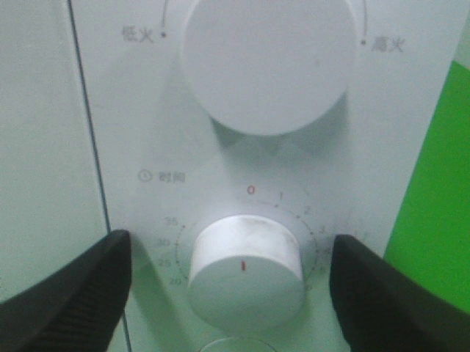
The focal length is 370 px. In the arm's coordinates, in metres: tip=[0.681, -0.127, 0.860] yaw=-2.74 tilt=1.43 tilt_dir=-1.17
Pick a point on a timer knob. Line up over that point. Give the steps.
Timer knob: pixel (246, 268)
Where the gripper would land: (235, 257)
Offset right in the image ≈ 0.002 m
Offset up in the image ≈ -0.013 m
Image right, in the arm's axes = (cos(yaw), sin(yaw)) = (cos(-2.74), sin(-2.74)) = (-0.920, -0.391)
Image up, in the arm's axes = (-sin(yaw), cos(yaw)) = (0.391, -0.920)
Move = offset right × image right + offset up × image up = 0.002 × (-0.920, -0.391) + (-0.013) × (0.391, -0.920) = (-0.007, 0.011) m
Target = tip + move = (0.681, -0.127) + (-0.007, 0.011) = (0.674, -0.116) m
Distance to move = √((-0.007)² + 0.011²) = 0.013 m
Lined up to begin with (within 0.02 m)? 0.013 < 0.02, so yes
